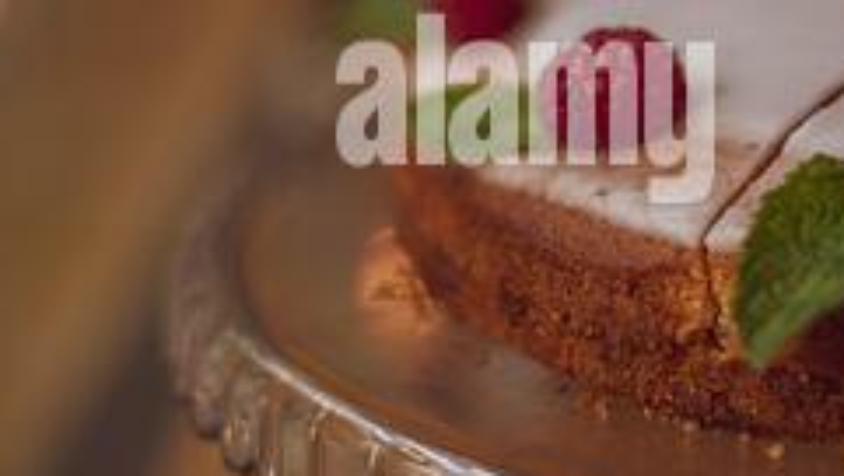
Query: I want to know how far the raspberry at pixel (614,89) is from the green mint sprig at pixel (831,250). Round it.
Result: 5 cm
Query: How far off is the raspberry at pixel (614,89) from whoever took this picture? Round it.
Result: 54 cm
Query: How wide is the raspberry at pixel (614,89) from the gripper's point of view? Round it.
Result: 2 cm
